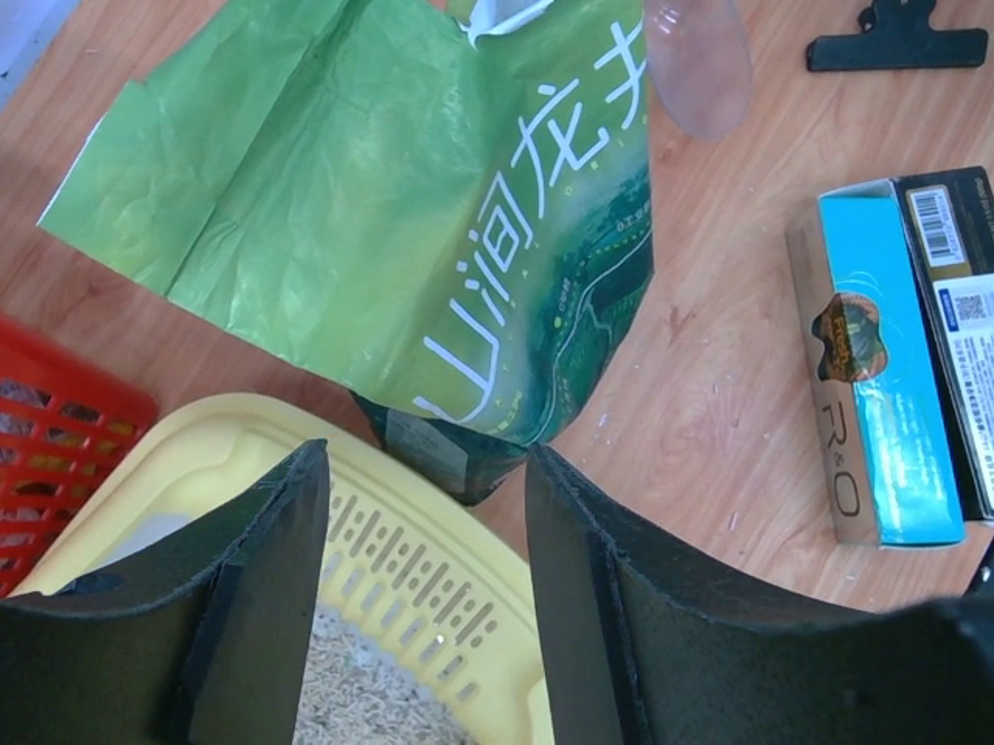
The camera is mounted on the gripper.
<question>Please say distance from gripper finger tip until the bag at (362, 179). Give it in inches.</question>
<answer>4.0 inches.</answer>
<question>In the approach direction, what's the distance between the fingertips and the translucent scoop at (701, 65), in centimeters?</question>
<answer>35.4 centimeters.</answer>
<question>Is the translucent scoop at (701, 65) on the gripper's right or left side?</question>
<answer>Right.</answer>
